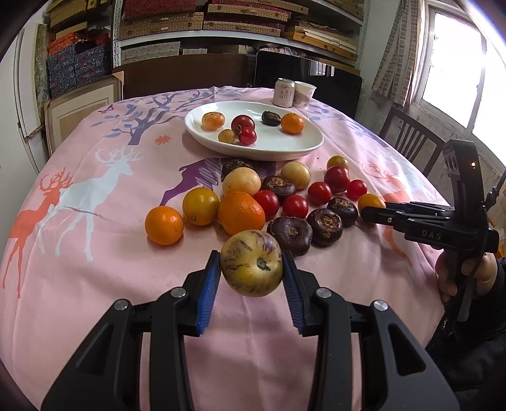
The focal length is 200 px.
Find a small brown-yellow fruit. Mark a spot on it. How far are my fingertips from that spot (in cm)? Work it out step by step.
Where the fingertips would meet: pixel (249, 259), depth ≈ 13.1 cm
Small brown-yellow fruit: pixel (245, 180), depth ≈ 20.5 cm
Ahead = object depth − fingertip depth = 20.5 − 13.1 = 7.4 cm
Right of the fingertips ≈ -0.5 cm
Down from the fingertips ≈ -6.4 cm
Distance = √(ahead² + right² + down²) = √(7.4² + (-0.5)² + (-6.4)²) = 9.8 cm
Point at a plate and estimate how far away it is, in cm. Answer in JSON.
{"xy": [281, 144], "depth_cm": 33.5}
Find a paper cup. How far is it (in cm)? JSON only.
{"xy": [304, 90], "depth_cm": 51.8}
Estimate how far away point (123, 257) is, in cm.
15.2
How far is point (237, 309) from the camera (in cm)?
13.8
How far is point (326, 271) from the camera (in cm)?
17.0
